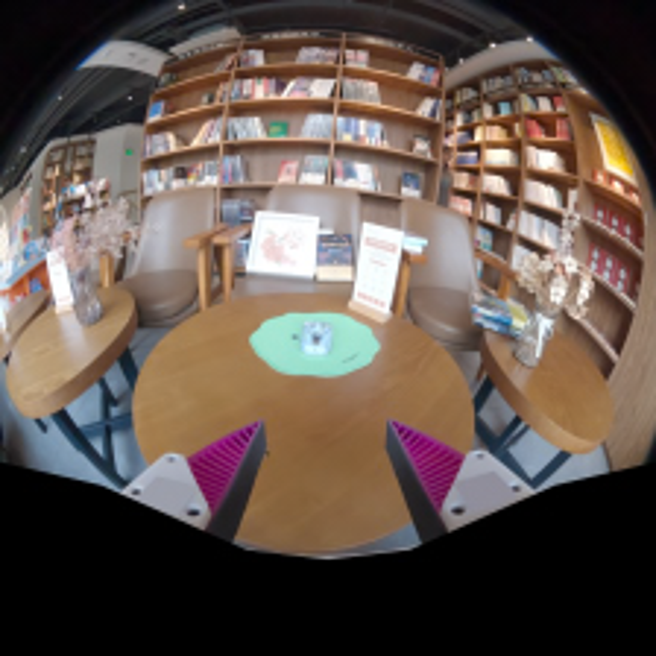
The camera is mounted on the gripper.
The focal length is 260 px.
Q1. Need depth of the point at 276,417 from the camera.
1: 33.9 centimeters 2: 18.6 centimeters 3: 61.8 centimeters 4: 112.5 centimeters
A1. 1

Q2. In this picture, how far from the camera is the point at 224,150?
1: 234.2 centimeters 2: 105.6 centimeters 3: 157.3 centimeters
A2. 3

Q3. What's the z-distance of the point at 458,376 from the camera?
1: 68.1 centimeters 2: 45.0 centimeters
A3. 2

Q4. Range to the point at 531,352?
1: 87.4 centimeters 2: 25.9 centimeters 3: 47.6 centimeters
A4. 3

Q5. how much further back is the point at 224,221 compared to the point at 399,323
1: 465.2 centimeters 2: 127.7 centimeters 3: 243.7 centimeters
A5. 2

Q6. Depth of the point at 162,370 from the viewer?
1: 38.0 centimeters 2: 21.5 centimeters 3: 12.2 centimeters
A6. 1

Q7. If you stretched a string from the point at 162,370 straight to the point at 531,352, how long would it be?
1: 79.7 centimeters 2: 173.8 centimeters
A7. 1

